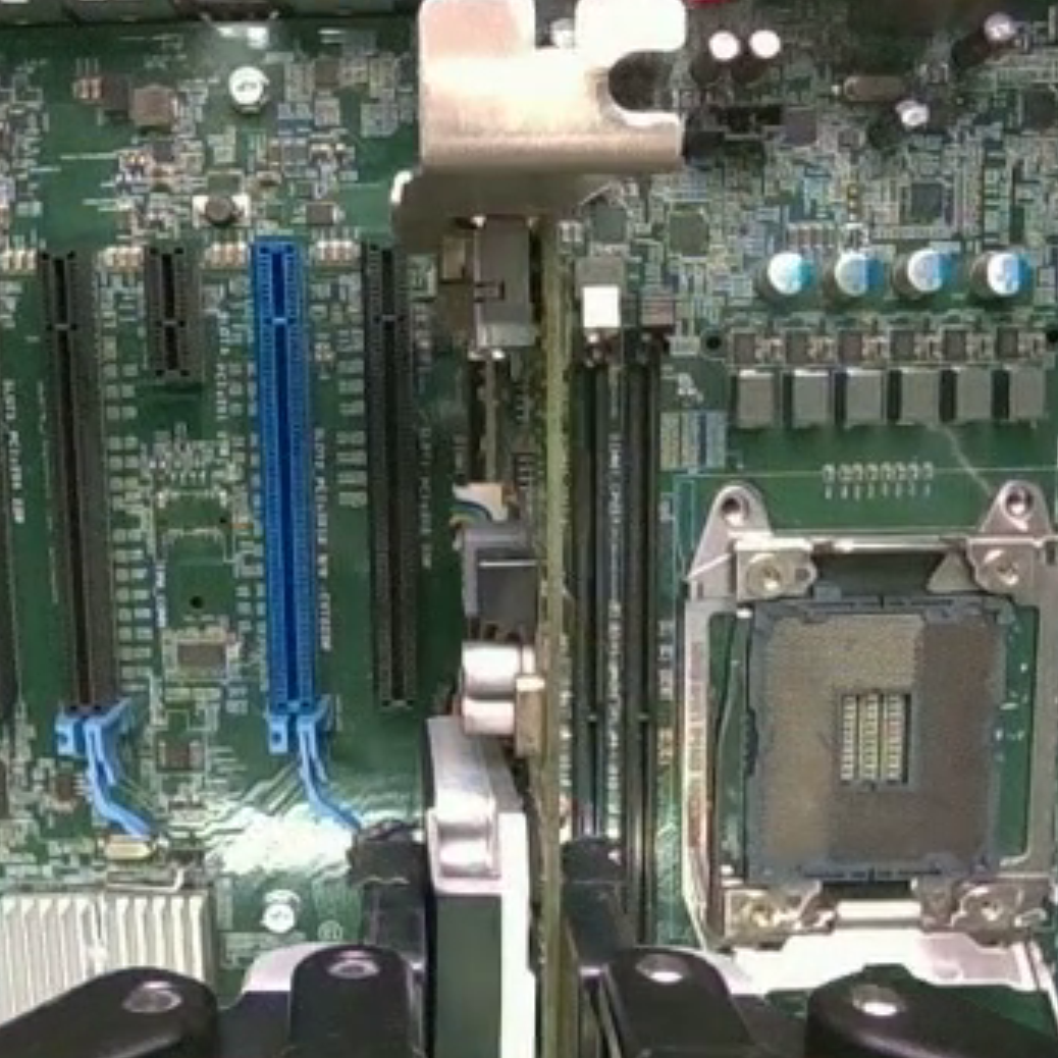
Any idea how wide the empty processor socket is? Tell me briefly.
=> Close to 2.0 inches.
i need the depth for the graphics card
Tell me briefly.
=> About 5.6 inches.
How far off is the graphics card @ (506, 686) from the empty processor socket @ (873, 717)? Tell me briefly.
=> 5.1 inches or so.
